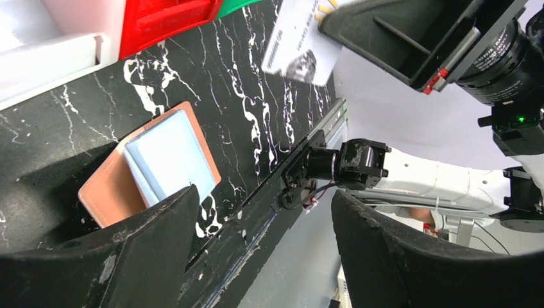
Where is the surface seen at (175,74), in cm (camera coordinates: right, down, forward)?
(-9.2, -8.3, 27.8)

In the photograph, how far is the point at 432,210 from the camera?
748 mm

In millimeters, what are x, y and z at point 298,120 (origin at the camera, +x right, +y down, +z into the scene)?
(60, -69, 532)

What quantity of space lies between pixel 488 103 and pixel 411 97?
44.8cm

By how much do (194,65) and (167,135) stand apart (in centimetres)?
9.0

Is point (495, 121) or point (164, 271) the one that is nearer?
point (164, 271)

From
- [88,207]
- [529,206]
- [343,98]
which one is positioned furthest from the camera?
[343,98]

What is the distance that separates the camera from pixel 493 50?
200mm

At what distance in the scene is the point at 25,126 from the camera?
0.178 m

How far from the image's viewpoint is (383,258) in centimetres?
8.0

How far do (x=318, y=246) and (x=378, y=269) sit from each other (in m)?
0.615

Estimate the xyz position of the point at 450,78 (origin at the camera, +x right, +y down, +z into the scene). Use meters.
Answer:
(0.130, -0.055, 0.194)

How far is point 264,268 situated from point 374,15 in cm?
39.2

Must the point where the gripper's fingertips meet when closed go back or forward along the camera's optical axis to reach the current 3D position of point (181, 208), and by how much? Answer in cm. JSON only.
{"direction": "back", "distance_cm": 3.1}

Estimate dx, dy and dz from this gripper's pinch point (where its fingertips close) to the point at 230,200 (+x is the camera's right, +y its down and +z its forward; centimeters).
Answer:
(-4.6, 4.0, 21.7)

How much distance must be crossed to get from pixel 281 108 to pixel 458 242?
0.679m

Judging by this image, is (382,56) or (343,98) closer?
(382,56)

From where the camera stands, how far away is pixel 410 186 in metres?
0.466

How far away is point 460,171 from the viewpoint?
0.453m

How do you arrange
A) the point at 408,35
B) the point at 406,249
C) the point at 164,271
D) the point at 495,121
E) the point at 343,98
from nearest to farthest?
the point at 406,249 < the point at 164,271 < the point at 408,35 < the point at 495,121 < the point at 343,98

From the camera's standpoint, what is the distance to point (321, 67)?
19.8cm

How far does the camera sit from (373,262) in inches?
3.41

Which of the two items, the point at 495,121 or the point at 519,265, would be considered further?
the point at 495,121

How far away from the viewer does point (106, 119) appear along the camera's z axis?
0.222 m

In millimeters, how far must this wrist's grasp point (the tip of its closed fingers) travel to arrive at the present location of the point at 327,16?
121

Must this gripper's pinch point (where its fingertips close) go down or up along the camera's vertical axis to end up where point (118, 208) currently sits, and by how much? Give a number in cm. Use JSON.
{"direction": "down", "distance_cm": 1.9}

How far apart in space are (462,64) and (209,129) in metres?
0.246
